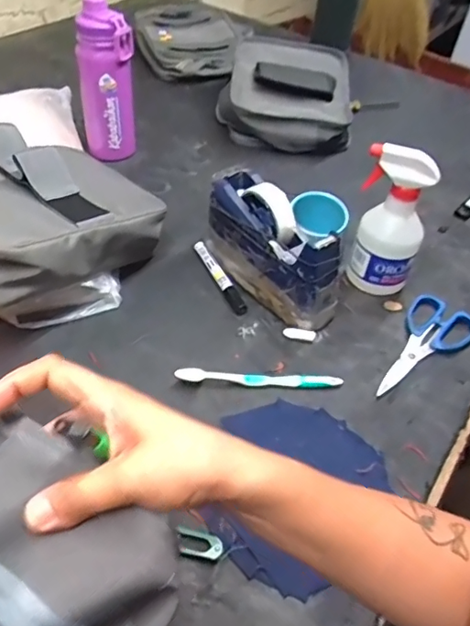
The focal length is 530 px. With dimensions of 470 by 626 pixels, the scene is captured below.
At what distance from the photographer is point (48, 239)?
0.542 metres

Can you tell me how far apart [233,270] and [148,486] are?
0.440 metres

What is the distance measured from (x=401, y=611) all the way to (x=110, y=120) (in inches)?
29.20

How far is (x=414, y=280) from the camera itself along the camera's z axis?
71.1 cm

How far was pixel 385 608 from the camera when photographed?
33.5cm

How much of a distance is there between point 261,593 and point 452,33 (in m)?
2.244

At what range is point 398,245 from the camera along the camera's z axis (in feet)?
2.097

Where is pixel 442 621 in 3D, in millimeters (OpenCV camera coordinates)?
(125, 186, 327)

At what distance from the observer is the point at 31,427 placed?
11.47 inches

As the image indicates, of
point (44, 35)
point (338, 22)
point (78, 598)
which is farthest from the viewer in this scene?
point (44, 35)

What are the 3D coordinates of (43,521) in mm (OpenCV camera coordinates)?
(-96, 105, 268)

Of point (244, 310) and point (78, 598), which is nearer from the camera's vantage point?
point (78, 598)

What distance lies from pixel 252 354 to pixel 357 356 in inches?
4.78

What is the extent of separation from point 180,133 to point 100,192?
353 mm

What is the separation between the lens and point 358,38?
71.55 inches

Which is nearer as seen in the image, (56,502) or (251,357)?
(56,502)

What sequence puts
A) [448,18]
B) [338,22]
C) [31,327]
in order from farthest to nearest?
[448,18] → [338,22] → [31,327]

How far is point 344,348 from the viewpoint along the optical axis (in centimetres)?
61.6

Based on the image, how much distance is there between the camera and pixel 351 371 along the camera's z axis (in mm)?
594

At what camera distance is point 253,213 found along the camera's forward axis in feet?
2.082

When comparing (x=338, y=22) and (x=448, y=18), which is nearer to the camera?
(x=338, y=22)

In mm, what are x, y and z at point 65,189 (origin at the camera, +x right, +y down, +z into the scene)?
(-199, -146, 615)

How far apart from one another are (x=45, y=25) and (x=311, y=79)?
76.3 cm
